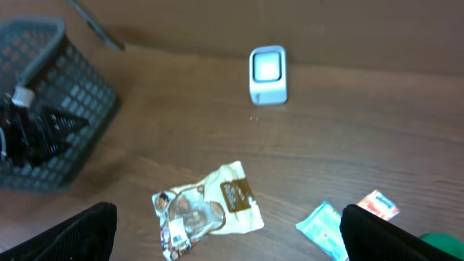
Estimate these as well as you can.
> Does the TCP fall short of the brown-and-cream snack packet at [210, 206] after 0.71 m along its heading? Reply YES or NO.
NO.
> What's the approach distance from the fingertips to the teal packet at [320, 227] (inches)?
9.8 in forward.
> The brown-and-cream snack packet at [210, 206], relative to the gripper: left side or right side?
Left, no doubt.
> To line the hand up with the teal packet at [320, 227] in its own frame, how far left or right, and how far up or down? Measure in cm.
Shift 16.6 cm right and 27.5 cm down.
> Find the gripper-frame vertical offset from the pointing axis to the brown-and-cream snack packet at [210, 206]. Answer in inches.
You'd move 11.6 in down.
